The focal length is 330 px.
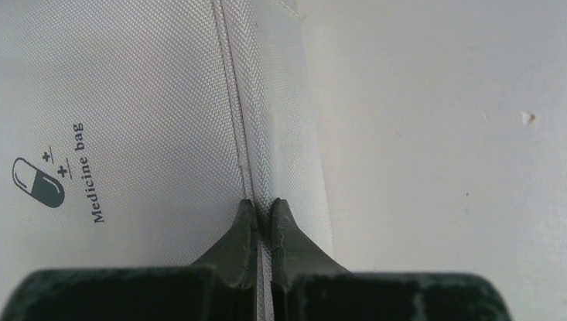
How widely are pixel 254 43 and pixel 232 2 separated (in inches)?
0.72

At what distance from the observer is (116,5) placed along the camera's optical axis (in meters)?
0.154

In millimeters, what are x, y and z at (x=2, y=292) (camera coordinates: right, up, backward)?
(-181, -85, -205)

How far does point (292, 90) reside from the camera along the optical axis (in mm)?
181

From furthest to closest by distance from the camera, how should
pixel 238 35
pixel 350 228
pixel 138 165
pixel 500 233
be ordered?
pixel 350 228 > pixel 500 233 > pixel 138 165 > pixel 238 35

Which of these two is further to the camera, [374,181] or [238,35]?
[374,181]

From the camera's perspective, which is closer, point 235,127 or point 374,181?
point 235,127

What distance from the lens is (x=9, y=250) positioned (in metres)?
0.194

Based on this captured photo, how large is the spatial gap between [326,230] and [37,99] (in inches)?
7.03

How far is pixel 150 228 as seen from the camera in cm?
16.1

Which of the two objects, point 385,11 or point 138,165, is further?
point 385,11

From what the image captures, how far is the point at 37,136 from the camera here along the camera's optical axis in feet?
0.574

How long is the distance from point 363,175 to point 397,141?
0.028m

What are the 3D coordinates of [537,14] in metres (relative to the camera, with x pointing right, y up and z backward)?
(0.125, 0.072, -0.170)

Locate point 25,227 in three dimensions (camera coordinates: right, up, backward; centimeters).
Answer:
(-15.1, -3.9, -18.6)

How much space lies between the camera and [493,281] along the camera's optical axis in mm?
185

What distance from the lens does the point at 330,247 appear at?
21.4cm

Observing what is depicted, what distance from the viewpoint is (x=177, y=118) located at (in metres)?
0.150

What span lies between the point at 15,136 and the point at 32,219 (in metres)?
0.048

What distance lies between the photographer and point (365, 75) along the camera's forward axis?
20.2cm

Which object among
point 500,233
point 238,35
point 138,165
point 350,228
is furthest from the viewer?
point 350,228

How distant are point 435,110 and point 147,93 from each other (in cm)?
15.2

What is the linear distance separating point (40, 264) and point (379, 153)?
21.0cm
